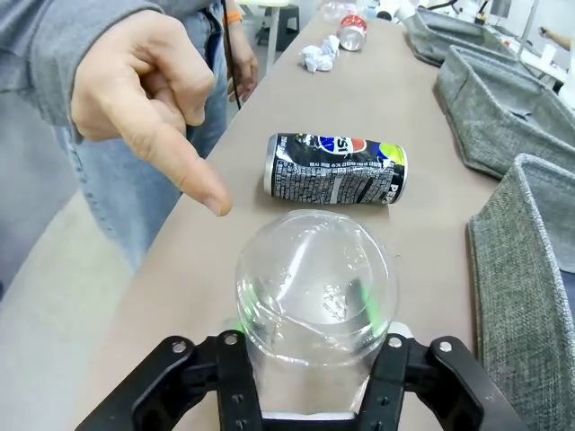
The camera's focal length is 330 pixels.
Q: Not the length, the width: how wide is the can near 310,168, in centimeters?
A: 5.4 cm.
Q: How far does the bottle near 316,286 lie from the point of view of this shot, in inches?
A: 4.5 in.
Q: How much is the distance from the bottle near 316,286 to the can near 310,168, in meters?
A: 0.142 m.
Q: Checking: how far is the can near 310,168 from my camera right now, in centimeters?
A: 24.1 cm.
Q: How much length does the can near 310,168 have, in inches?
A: 4.4 in.
